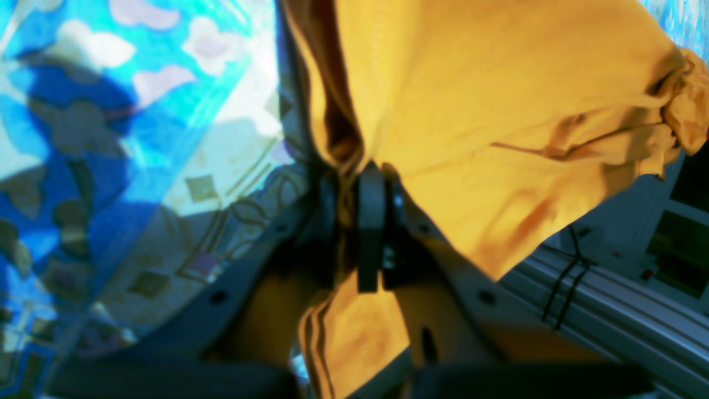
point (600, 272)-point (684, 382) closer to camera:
point (684, 382)
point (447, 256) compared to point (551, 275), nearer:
point (447, 256)
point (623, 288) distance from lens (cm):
29.7
